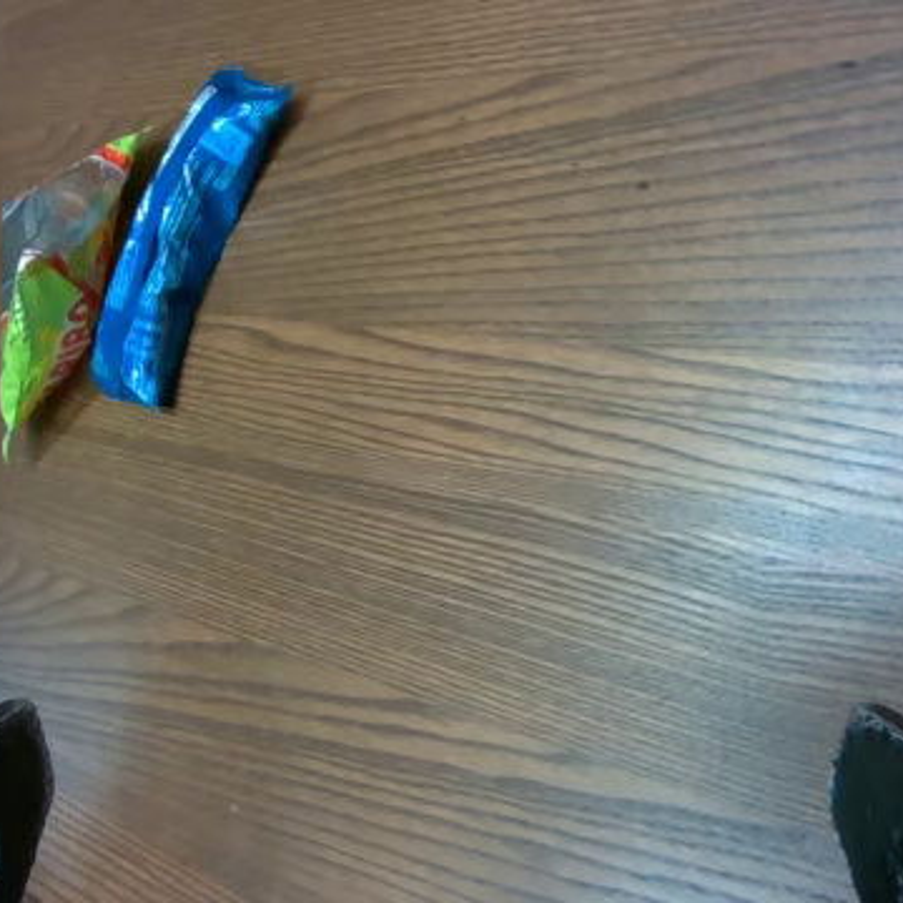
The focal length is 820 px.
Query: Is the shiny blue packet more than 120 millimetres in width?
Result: No.
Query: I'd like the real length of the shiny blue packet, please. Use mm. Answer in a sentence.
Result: I make the shiny blue packet about 186 millimetres.
